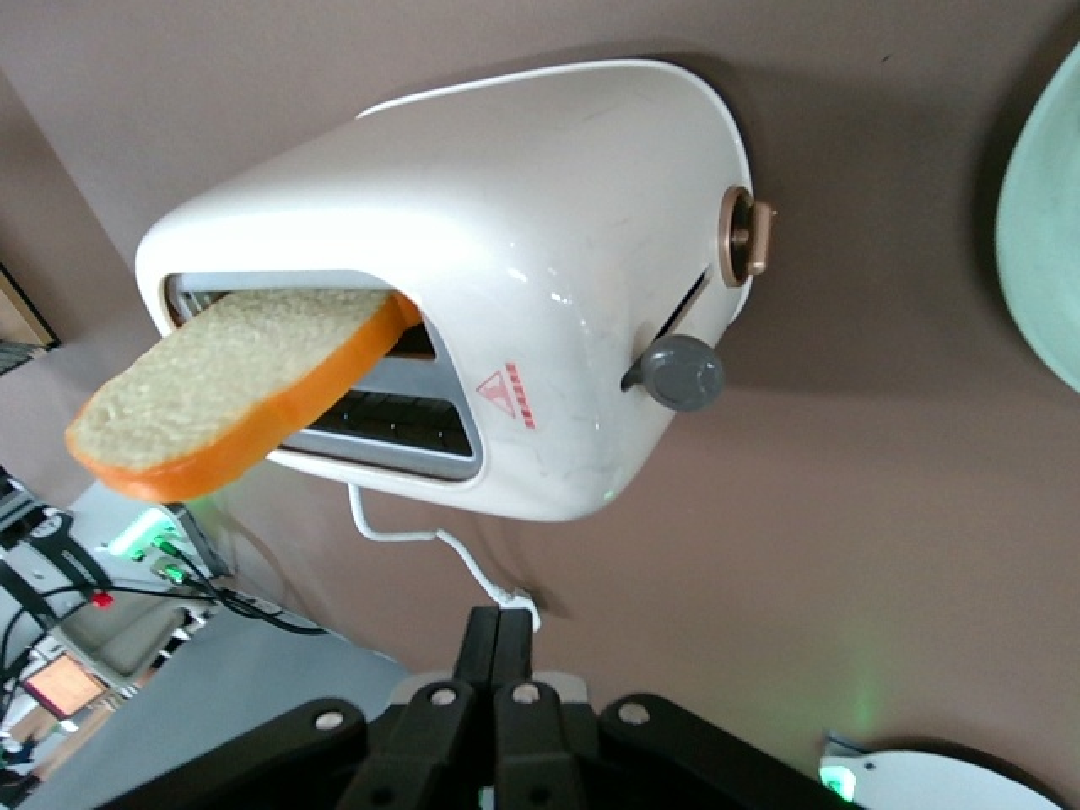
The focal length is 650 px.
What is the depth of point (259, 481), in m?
0.746
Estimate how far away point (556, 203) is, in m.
0.180
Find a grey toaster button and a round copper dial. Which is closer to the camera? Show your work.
Grey toaster button: pixel (679, 370), depth ~ 18.1 cm
Round copper dial: pixel (745, 235), depth ~ 25.7 cm
Comparison: 18.1 < 25.7
Closer: grey toaster button
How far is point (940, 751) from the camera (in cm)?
45.0
